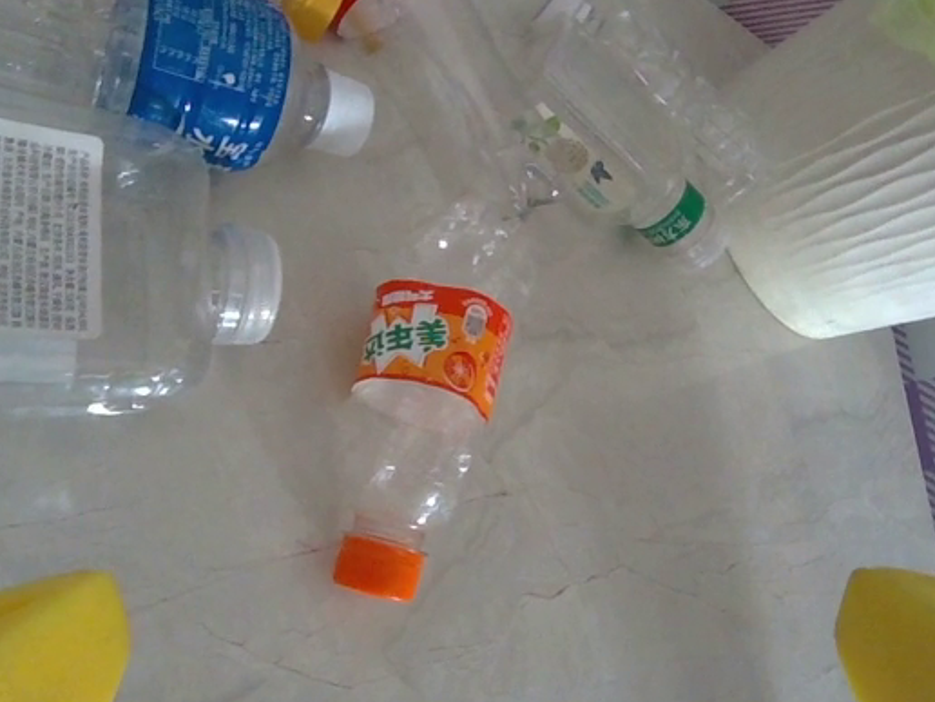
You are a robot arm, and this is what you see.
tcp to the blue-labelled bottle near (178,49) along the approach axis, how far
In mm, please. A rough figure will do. 164 millimeters
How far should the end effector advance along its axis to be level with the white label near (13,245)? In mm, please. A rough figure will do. 107 millimeters
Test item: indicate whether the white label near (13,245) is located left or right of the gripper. left
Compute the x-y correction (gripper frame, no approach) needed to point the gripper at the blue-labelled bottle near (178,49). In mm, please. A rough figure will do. 91 millimeters left, 57 millimeters up
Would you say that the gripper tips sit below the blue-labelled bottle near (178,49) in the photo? yes
